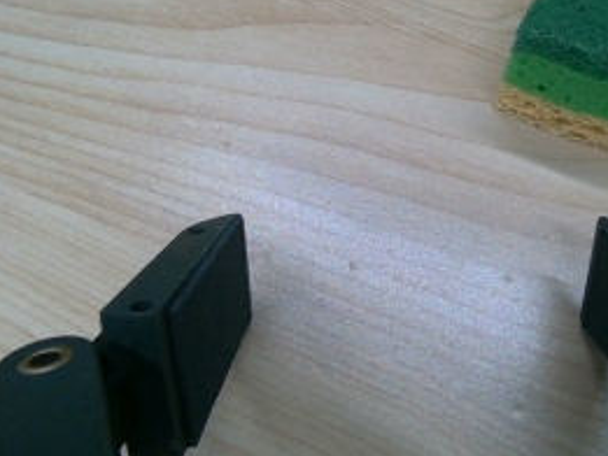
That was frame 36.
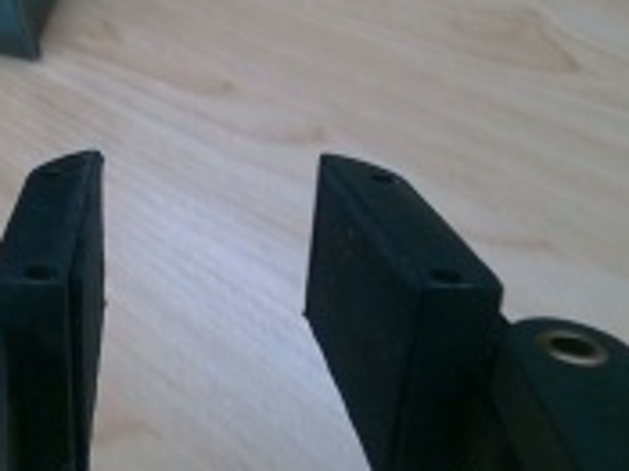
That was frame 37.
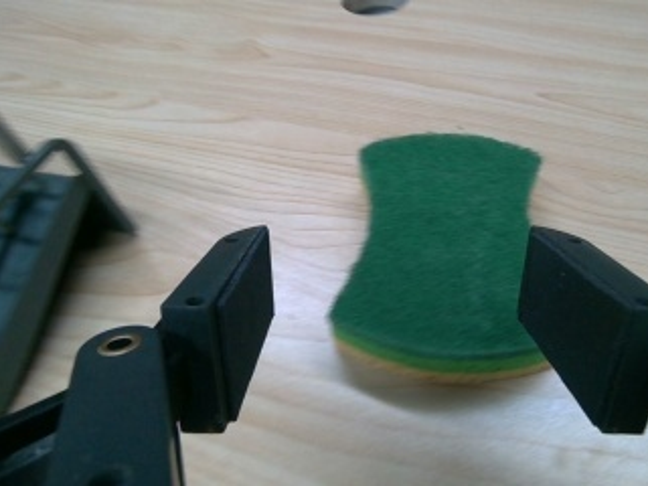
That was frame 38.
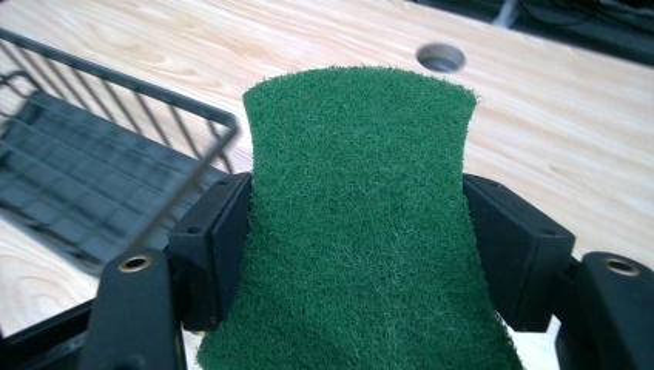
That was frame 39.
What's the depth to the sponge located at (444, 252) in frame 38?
152 mm
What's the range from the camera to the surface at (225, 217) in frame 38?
216 mm
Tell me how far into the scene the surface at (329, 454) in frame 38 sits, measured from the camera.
147 mm
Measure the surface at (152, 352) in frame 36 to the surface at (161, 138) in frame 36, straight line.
81 mm
